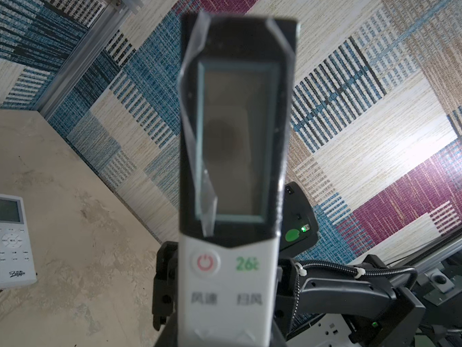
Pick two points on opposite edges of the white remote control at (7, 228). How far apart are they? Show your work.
Real size ≈ 15.6 cm
Endpoints: (4, 194), (13, 286)
Apparent size = √((13 - 4)² + (286 - 194)²) = 92 px
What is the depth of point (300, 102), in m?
0.593
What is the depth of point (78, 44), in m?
0.581
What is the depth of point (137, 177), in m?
0.689
